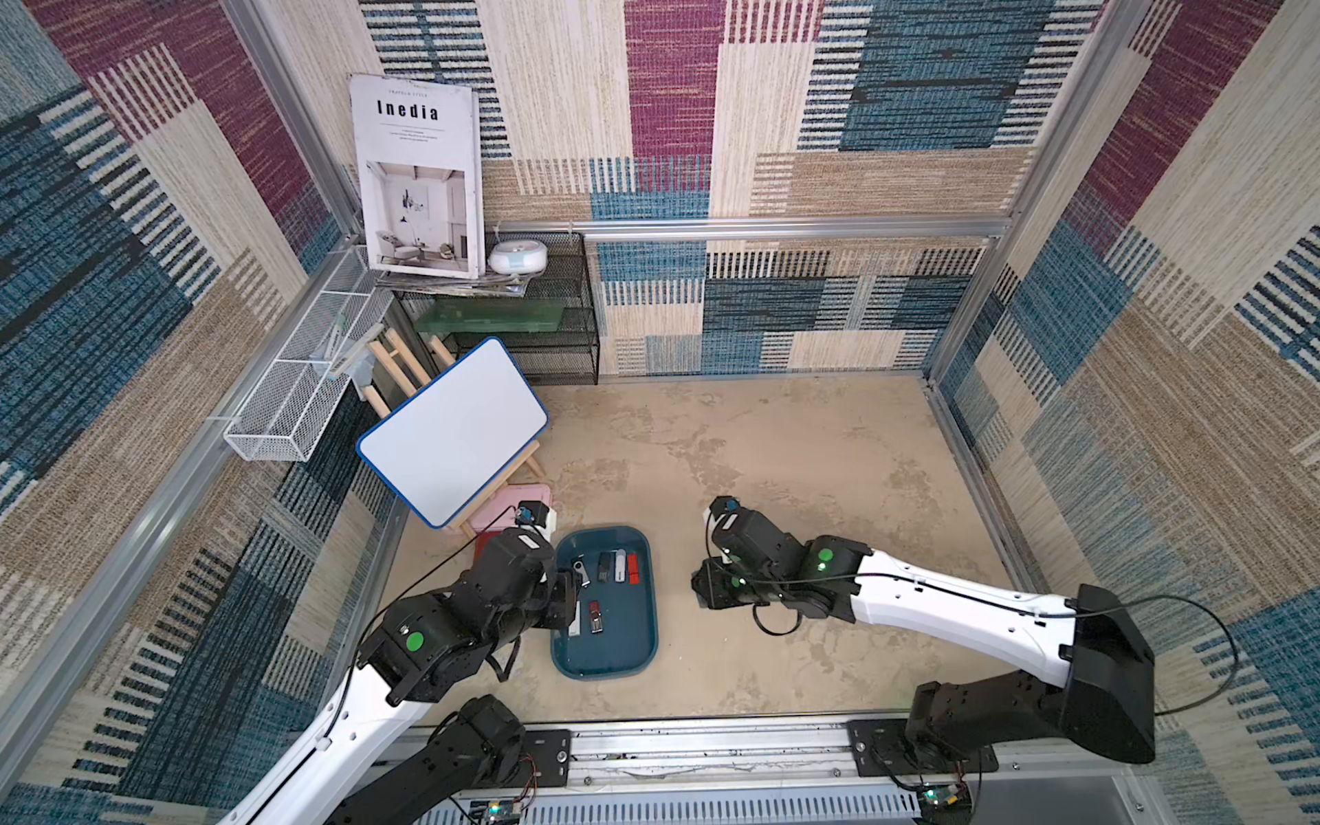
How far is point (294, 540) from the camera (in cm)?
79.8
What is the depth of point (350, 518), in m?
0.934
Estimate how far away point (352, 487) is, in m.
0.949
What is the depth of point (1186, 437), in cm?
66.4
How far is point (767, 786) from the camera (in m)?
0.735
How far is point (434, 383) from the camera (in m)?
0.855
